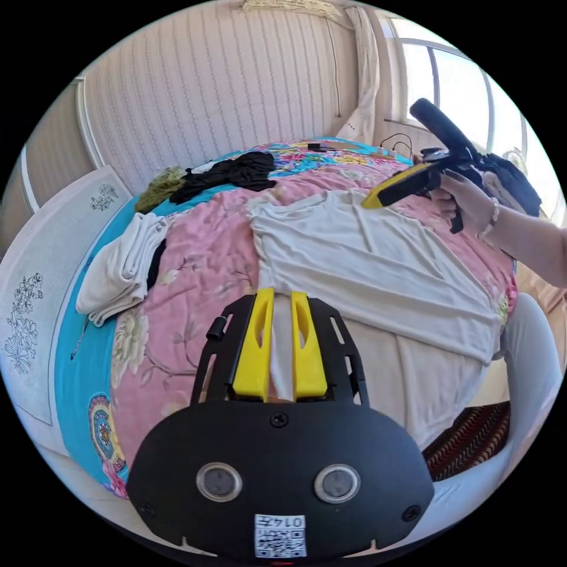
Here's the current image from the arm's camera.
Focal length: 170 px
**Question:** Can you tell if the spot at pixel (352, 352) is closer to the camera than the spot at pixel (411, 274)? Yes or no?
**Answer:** yes

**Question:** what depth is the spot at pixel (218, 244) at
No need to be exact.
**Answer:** 434 mm

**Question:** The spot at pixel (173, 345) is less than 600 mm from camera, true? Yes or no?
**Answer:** yes

